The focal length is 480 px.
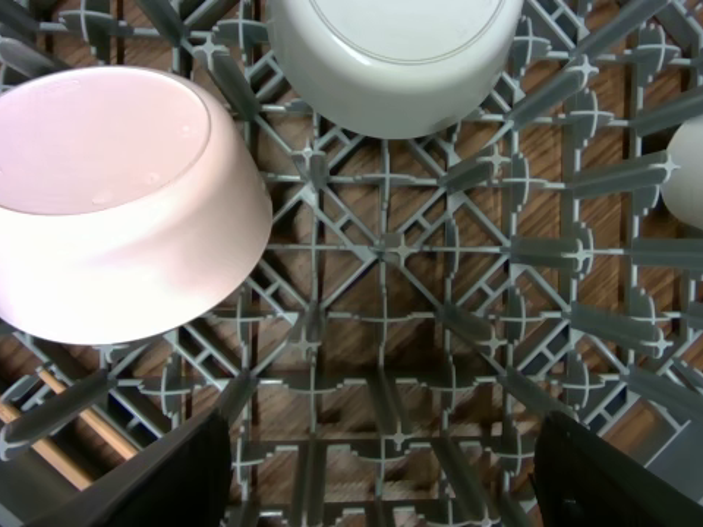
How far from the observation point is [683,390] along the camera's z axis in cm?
22.5

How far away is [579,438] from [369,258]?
0.19 metres

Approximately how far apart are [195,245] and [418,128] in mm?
112

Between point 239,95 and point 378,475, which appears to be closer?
point 239,95

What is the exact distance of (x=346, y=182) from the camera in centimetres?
25.7

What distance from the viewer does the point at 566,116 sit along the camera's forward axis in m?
0.25

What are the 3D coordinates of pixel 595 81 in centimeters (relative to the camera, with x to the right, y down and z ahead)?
(14.4, -10.8, 27.0)

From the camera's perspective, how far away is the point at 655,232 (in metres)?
0.27

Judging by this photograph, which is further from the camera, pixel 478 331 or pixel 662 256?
pixel 662 256

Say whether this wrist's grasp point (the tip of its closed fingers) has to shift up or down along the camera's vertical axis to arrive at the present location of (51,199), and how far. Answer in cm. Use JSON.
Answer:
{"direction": "up", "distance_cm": 5.5}

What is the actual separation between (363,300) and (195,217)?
12.4 cm

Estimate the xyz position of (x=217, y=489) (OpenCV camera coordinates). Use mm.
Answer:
(-25, 43, 92)

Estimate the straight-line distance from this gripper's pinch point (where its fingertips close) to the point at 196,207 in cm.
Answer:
10.7

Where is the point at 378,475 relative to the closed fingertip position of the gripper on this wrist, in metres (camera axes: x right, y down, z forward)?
(0.010, 0.088, 0.180)

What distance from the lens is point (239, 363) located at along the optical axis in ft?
0.88

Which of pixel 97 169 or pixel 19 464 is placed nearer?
pixel 97 169

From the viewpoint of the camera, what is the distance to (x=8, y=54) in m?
0.18

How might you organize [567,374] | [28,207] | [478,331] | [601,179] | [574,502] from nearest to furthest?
[574,502] → [28,207] → [478,331] → [601,179] → [567,374]

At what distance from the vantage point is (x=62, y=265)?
0.16 m

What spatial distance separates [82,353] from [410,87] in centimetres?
22.7

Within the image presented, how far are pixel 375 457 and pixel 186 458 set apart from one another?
0.639 feet

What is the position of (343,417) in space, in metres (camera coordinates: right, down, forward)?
(-0.004, 0.089, 0.275)

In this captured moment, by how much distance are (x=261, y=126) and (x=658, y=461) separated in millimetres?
293

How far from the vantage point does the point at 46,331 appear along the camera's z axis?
0.573 ft

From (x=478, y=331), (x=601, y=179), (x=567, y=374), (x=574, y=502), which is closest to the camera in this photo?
(x=574, y=502)

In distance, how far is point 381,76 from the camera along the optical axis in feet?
0.60

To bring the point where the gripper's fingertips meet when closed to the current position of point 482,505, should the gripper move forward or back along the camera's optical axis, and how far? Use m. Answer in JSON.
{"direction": "forward", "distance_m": 0.095}
